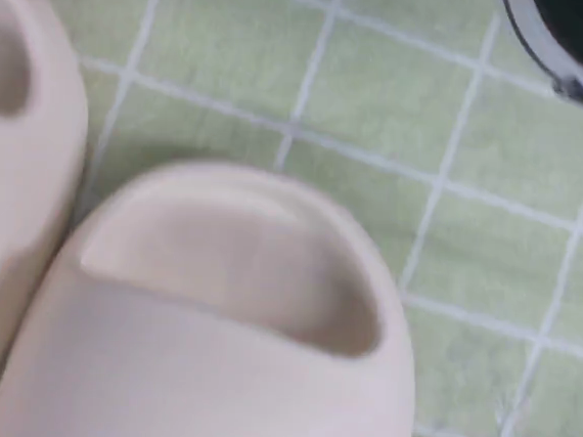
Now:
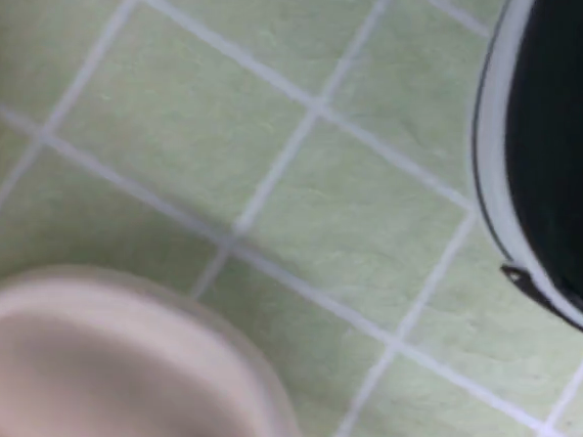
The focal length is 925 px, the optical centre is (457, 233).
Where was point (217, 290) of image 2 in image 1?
[291, 165]
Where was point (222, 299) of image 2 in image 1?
[297, 171]
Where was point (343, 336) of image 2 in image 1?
[397, 184]
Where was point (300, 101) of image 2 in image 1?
[318, 8]
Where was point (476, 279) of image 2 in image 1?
[492, 120]
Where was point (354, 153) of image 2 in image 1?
[370, 37]
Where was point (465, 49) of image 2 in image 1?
out of view
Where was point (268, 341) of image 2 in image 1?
[340, 200]
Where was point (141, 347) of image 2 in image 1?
[247, 211]
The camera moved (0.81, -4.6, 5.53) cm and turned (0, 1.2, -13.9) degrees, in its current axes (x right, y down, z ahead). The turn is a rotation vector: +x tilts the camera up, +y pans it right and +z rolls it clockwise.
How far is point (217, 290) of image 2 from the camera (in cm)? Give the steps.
Same point in image 1: (291, 165)
Lens distortion: small
Without the rotation = (291, 165) rotated by (0, -1.2, 13.9) degrees = (292, 124)
Parallax in y = 124 - 290 = -166 px
Pixels from centre = 124 - 233 = -109 px
Depth = (focal length · move down - pixels from centre · move ahead) / parallax = (925 · (-4.6) - (-109) · 5.53) / (-166) = (-4255 - (-602.77)) / (-166) = -3652.23 / (-166) = 22.0 cm
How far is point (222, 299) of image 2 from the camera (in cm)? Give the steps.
Same point in image 1: (297, 171)
Lens distortion: small
Without the rotation = (297, 171) rotated by (0, -1.2, 13.9) degrees = (297, 132)
Parallax in y = 132 - 299 = -167 px
Pixels from centre = 132 - 233 = -101 px
Depth = (focal length · move down - pixels from centre · move ahead) / parallax = (925 · (-4.6) - (-101) · 5.53) / (-167) = (-4255 - (-558.53)) / (-167) = -3696.47 / (-167) = 22.1 cm
